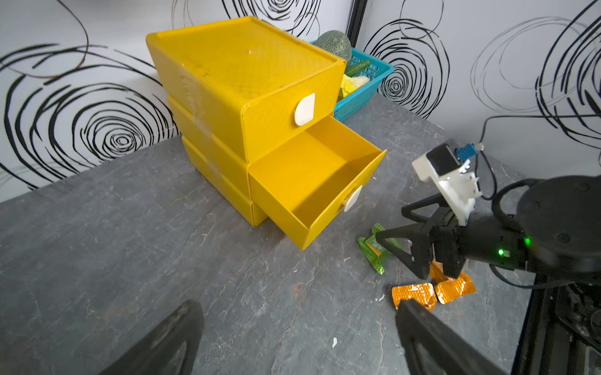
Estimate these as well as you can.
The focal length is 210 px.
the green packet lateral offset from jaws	128 mm right
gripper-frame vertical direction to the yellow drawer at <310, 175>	down
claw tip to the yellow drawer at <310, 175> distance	272 mm
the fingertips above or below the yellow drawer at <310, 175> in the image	below
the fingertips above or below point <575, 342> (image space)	above
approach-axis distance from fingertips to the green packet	208 mm
